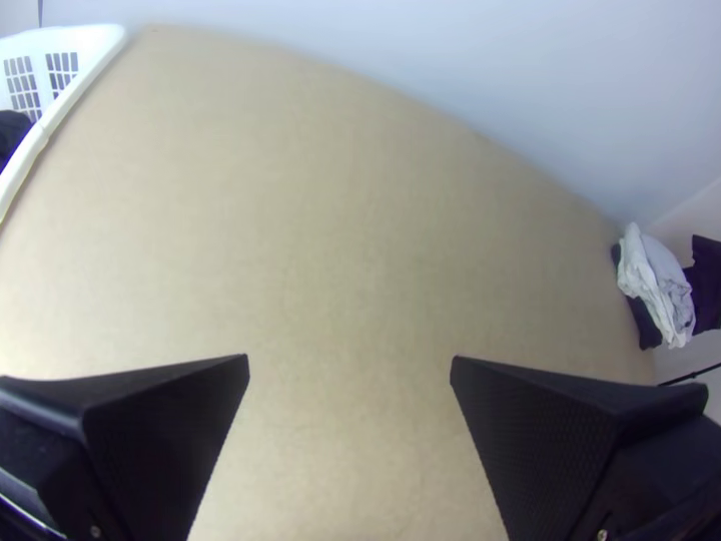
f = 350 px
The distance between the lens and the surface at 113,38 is 11 inches.
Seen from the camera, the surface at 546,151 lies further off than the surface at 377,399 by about 16 inches.
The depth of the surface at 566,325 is 18 inches.
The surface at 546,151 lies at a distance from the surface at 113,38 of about 34 inches.
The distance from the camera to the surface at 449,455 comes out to 11 inches.
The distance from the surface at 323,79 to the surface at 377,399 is 16 inches.
